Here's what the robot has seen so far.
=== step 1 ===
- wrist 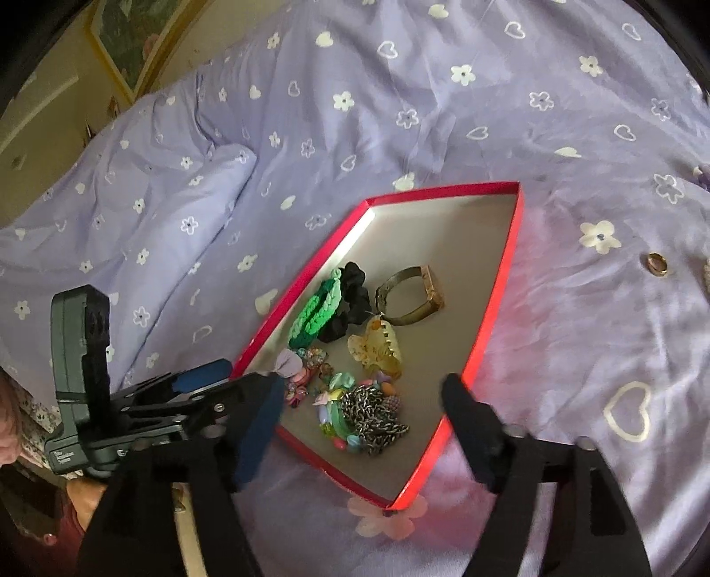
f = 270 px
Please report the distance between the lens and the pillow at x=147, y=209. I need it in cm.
around 57 centimeters
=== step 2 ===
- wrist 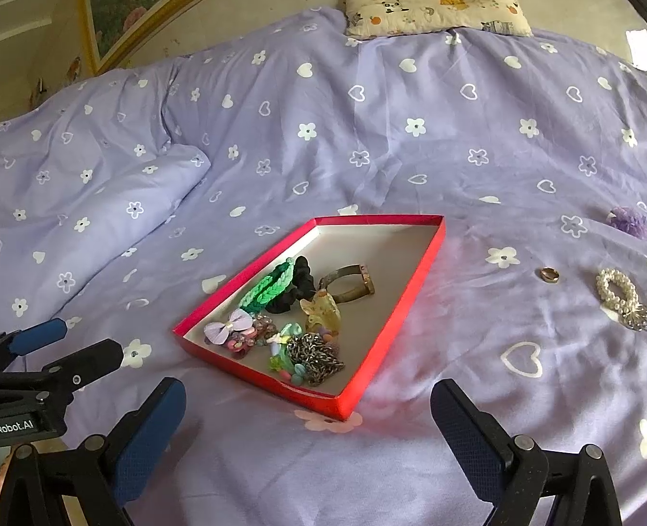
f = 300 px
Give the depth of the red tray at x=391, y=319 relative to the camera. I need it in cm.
around 21 centimeters
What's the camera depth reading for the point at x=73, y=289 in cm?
around 46 centimeters
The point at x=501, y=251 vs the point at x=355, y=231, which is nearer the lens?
the point at x=501, y=251
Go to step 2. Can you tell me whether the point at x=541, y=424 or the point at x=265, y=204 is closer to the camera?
the point at x=541, y=424
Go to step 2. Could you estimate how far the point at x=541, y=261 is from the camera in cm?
around 27 centimeters
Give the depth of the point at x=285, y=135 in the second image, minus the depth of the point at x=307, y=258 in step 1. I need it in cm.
29 centimeters
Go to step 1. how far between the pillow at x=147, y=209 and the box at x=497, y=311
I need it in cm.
around 86 centimeters
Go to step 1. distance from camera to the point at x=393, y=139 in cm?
around 41 centimeters
